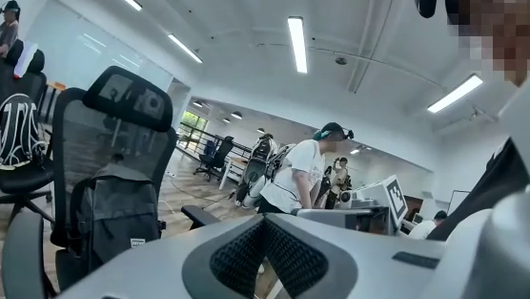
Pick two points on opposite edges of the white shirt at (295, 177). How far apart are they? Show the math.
Physical size ≈ 60.3 cm
Edge pixels: (275, 207), (317, 147)
Apparent size = √((317 − 275)² + (207 − 147)²) = 73 px
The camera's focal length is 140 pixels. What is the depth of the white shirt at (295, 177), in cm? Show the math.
Depth = focal length × physical size ÷ apparent size = 140 × 60.3 ÷ 73 = 115.6 cm
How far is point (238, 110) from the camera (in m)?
4.690
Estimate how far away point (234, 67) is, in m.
4.395
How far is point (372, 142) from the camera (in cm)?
312.1
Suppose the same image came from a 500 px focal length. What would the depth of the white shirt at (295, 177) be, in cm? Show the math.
Depth = focal length × physical size ÷ apparent size = 500 × 60.3 ÷ 73 = 413.0 cm
